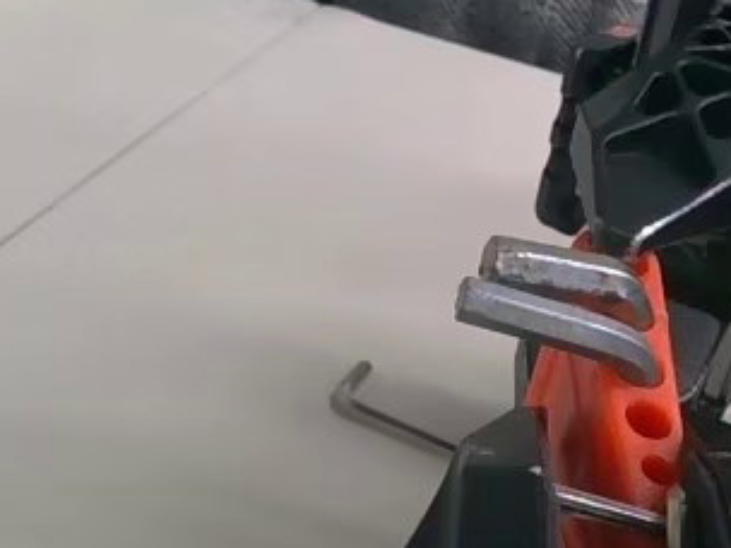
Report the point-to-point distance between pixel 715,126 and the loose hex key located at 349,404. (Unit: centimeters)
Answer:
The real-world distance between pixel 715,126 and the loose hex key located at 349,404 is approximately 21.4cm.
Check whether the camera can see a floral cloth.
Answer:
no
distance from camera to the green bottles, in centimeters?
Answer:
I can't tell, because I don't see any green bottles.
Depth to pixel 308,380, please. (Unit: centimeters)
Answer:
The camera is separated from pixel 308,380 by 34.2cm.
